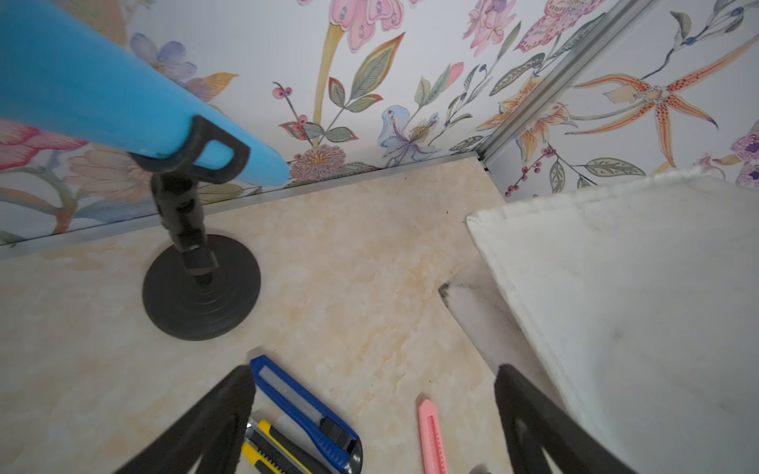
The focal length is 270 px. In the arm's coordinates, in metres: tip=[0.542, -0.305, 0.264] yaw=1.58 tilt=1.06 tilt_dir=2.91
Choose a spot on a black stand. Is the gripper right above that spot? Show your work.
Black stand: at (201, 286)
Spot straight below the gripper: (288, 396)
Error right in the image: about -0.108 m
Error up in the image: about 0.095 m
Image right, in the arm's axes = (cos(yaw), sin(yaw)) = (cos(1.58), sin(1.58)) = (-0.009, 1.000)
Image up, in the arm's axes = (-sin(yaw), cos(yaw)) = (-1.000, -0.009)
Move = error right * image right + error up * image up = -0.108 * (-0.009, 1.000) + 0.095 * (-1.000, -0.009) = (-0.094, -0.109) m
Goal = tip + move = (0.542, -0.305) + (-0.094, -0.109) = (0.448, -0.414) m
Length of the move = sqrt((-0.094)^2 + (-0.109)^2) = 0.144 m
Lined up (within 0.02 m)? 0.144 >= 0.02, so no
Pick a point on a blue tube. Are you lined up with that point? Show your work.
Blue tube: at (102, 82)
Spot straight below the gripper: (288, 396)
Error right in the image: about -0.102 m
Error up in the image: about 0.076 m
Image right, in the arm's axes = (cos(yaw), sin(yaw)) = (cos(1.58), sin(1.58)) = (-0.009, 1.000)
Image up, in the arm's axes = (-sin(yaw), cos(yaw)) = (-1.000, -0.009)
Move = error right * image right + error up * image up = -0.102 * (-0.009, 1.000) + 0.076 * (-1.000, -0.009) = (-0.075, -0.103) m
Goal = tip + move = (0.542, -0.305) + (-0.075, -0.103) = (0.467, -0.408) m
Length of the move = sqrt((-0.075)^2 + (-0.103)^2) = 0.127 m
Lined up (within 0.02 m)? 0.127 >= 0.02, so no
